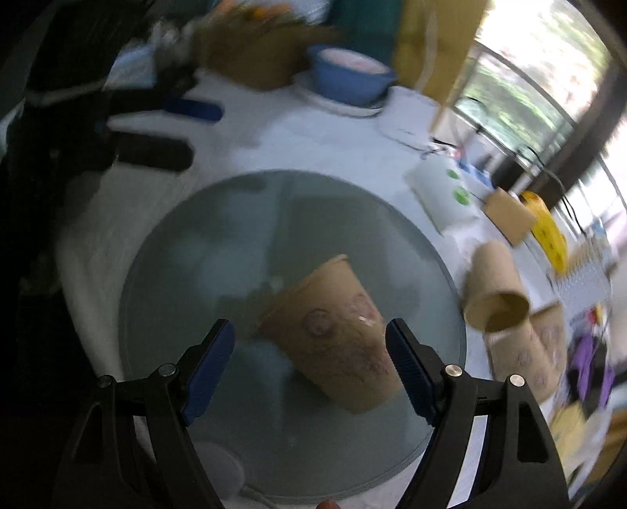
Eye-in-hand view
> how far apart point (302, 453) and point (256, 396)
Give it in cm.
Approx. 5.6 cm
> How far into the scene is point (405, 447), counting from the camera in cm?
Approx. 13.8 cm
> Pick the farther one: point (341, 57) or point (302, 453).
Point (341, 57)
